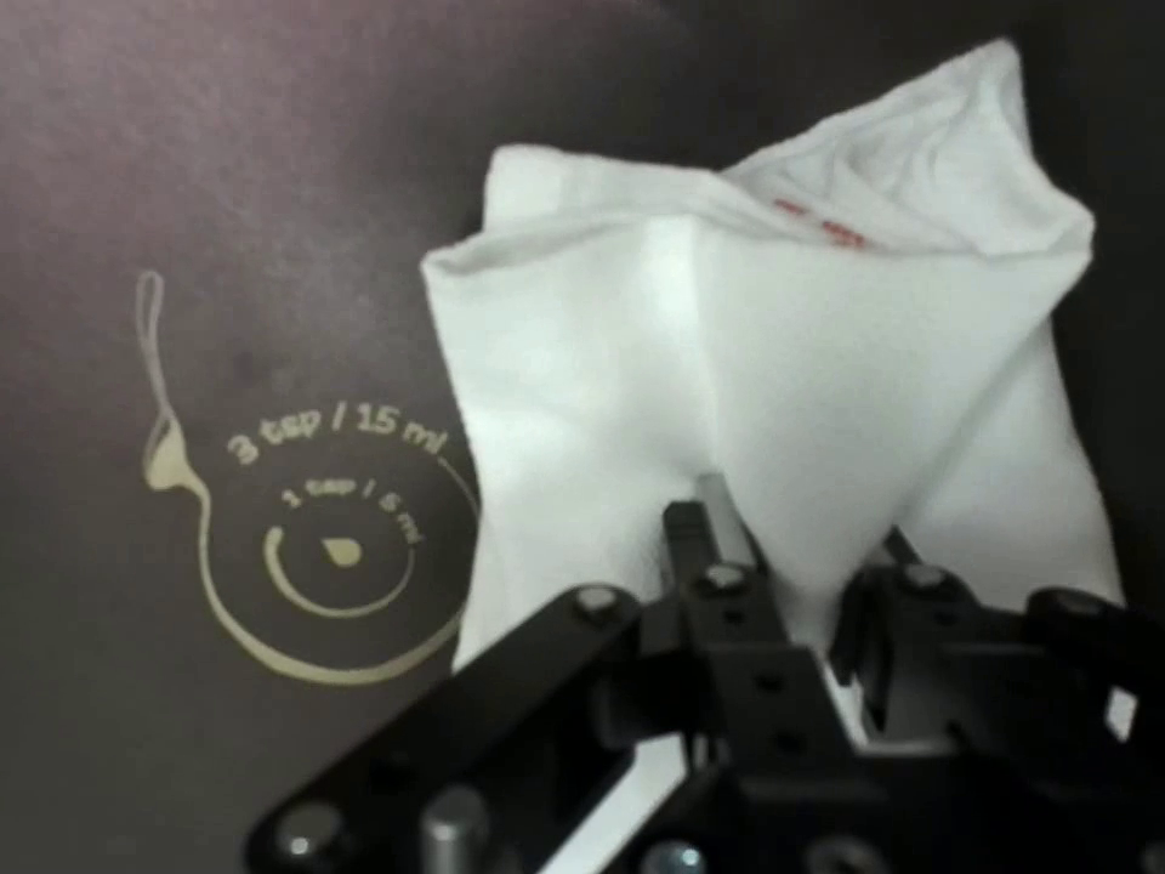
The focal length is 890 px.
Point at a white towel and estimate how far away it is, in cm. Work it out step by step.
Position in the image: (761, 323)
Edges: (453, 384), (1048, 332)
Span in pixels = √((1048 − 453)² + (384 − 332)²) = 597 px
True span ≈ 10.6 cm
Distance from the camera = focal length × true span ÷ span in pixels = 890 × 10.6 ÷ 597 = 15.8 cm
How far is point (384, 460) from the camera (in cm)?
17.4
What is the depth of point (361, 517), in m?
0.177
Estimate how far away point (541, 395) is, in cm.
15.9
